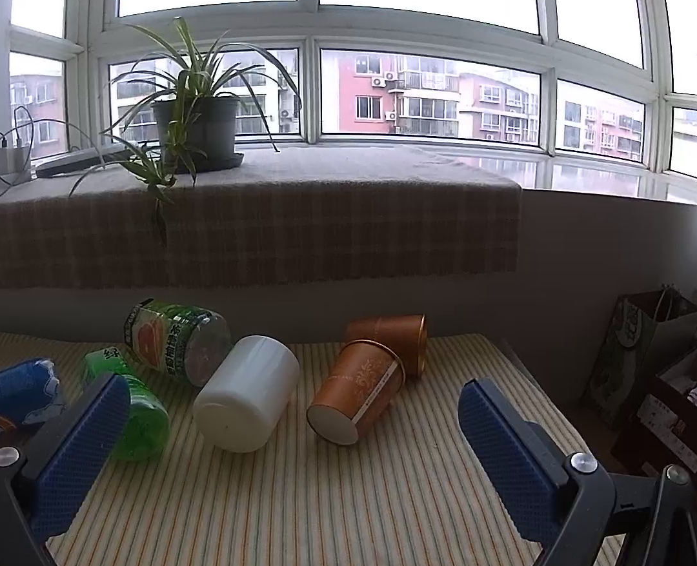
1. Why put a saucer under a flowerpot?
To catch draining water
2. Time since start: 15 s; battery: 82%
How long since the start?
It has been 15 s since the start.
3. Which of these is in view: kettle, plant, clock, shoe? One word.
Plant
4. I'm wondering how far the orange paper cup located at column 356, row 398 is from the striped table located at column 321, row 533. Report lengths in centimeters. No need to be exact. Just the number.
12
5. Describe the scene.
Several containers and paper cups lie on a striped cloth in front of a gripper. Behind them, a draped ledge sits below wide windows. Apartment buildings are visible outside.
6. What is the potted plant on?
A cloth-covered ledge by the window
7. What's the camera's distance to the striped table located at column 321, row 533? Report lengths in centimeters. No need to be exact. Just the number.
25
